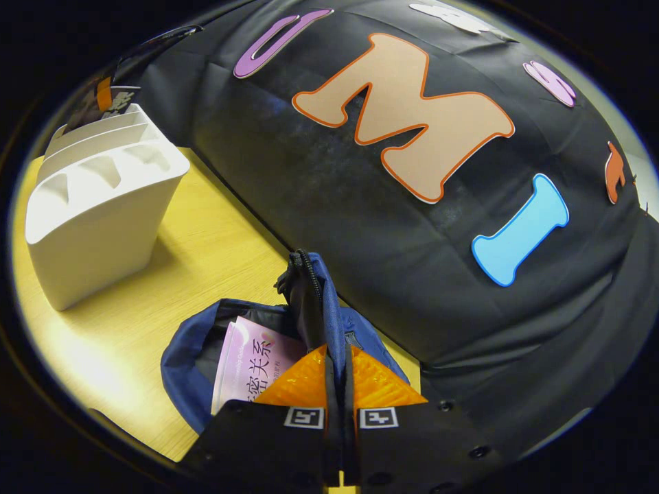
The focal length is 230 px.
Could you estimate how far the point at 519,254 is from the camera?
38.6cm

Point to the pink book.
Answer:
[249, 366]

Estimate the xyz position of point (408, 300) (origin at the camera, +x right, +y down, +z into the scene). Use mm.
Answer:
(201, 154, 523)

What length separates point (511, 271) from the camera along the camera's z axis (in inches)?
16.07

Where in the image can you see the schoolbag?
(189, 370)

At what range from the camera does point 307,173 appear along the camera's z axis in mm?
469

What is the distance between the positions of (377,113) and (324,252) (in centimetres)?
38.3

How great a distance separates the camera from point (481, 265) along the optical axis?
429mm

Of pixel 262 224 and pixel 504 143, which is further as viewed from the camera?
pixel 262 224

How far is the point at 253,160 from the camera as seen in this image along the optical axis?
0.510 m

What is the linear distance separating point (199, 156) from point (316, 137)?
39.8 cm

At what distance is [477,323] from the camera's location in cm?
48.3

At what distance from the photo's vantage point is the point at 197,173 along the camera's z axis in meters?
0.533

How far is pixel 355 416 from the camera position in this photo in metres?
0.061

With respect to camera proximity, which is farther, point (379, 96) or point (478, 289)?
point (478, 289)

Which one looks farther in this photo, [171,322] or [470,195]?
[470,195]

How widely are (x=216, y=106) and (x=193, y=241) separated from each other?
0.411m

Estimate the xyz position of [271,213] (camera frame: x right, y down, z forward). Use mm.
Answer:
(-155, -102, 567)

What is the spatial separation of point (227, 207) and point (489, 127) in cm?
65.6
